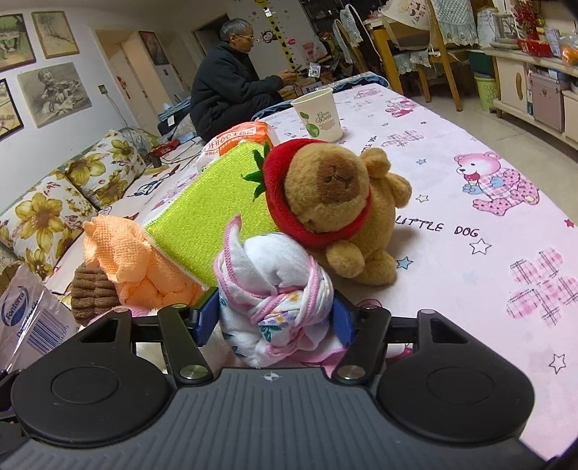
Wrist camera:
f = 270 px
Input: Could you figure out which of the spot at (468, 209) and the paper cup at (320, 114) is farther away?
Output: the paper cup at (320, 114)
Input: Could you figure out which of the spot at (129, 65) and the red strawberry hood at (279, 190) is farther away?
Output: the spot at (129, 65)
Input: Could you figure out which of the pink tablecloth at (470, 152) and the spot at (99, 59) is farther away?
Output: the spot at (99, 59)
